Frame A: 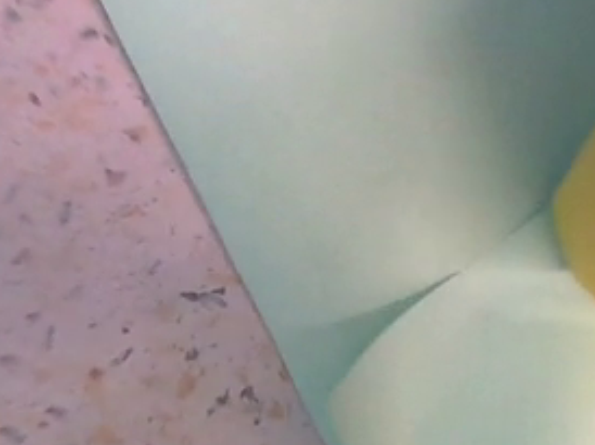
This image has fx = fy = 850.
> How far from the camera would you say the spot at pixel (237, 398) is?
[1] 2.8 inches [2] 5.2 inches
[2] 5.2 inches
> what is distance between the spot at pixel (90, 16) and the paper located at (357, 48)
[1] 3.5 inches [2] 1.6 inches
[2] 1.6 inches
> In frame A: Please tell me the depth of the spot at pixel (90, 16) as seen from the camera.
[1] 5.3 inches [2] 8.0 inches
[1] 5.3 inches
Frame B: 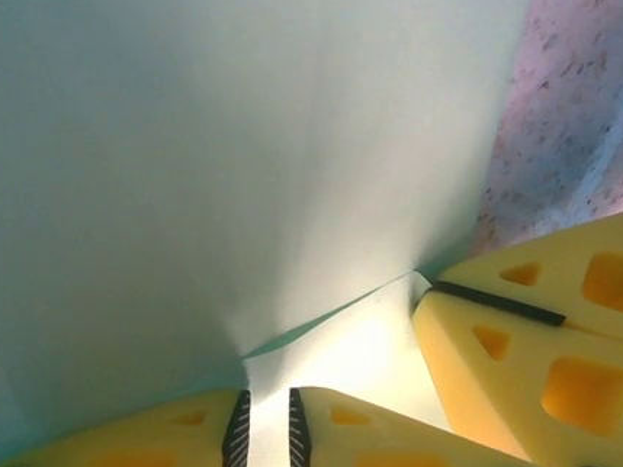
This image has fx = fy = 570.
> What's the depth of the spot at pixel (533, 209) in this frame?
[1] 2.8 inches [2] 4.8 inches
[2] 4.8 inches
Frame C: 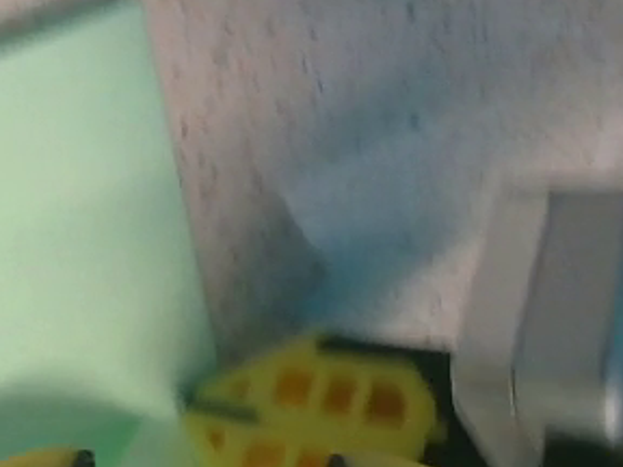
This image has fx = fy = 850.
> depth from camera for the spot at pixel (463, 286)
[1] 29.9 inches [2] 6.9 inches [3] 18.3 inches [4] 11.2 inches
[4] 11.2 inches
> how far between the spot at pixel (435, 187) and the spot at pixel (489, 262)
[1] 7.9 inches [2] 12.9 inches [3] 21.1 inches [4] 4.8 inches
[4] 4.8 inches
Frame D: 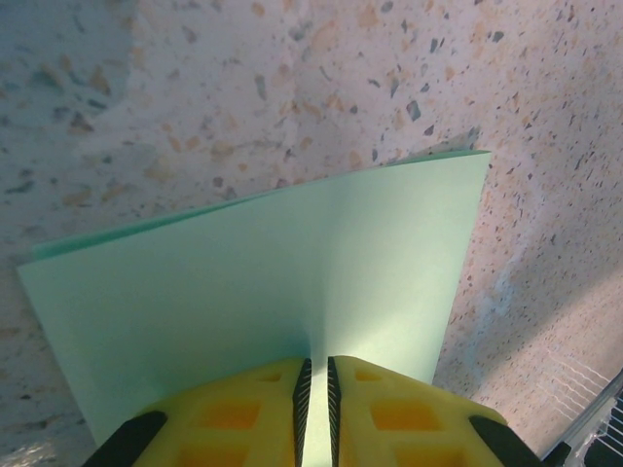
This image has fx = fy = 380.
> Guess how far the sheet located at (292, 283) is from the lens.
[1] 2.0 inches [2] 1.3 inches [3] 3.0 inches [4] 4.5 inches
[3] 3.0 inches
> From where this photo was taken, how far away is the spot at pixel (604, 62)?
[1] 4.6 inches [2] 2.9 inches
[1] 4.6 inches
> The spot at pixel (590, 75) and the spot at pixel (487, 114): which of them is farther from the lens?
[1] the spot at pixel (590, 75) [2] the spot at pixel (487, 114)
[1] the spot at pixel (590, 75)
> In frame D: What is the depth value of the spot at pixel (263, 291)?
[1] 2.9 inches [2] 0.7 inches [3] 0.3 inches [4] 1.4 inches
[1] 2.9 inches
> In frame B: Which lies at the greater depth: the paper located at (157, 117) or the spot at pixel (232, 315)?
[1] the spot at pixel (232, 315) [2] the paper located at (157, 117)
[1] the spot at pixel (232, 315)
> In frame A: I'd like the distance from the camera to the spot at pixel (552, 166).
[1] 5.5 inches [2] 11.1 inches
[1] 5.5 inches
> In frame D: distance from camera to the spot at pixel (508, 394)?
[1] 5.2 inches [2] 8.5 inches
[2] 8.5 inches
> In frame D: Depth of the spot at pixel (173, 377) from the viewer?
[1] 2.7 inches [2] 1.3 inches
[1] 2.7 inches
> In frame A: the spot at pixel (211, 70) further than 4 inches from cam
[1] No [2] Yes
[2] Yes
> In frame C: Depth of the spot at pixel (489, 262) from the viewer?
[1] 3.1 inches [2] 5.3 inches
[2] 5.3 inches
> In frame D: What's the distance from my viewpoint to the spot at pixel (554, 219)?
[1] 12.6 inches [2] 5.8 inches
[2] 5.8 inches
